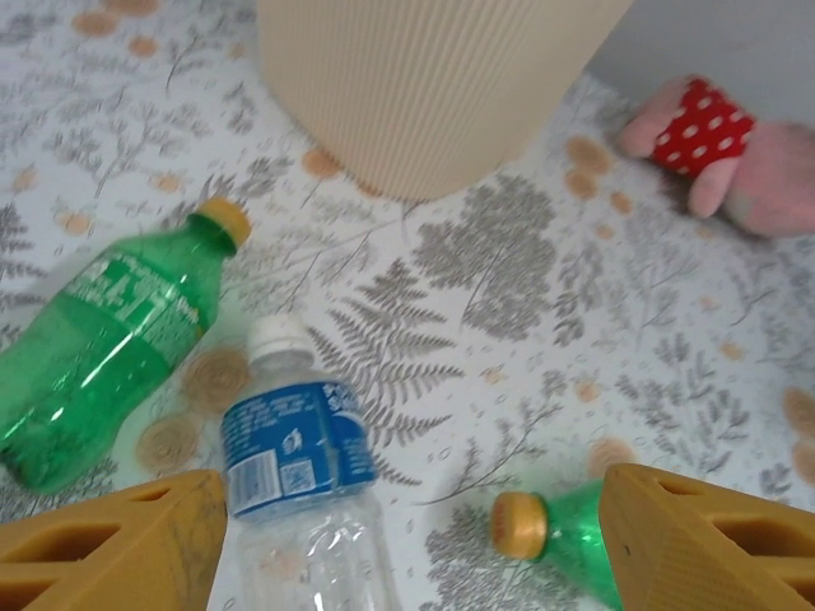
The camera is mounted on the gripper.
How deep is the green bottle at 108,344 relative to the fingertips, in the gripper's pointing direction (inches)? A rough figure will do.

4in

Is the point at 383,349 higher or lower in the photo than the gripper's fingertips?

Higher

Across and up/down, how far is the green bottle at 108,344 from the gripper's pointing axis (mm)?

Left: 126mm, down: 33mm

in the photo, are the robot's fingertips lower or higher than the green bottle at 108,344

Lower

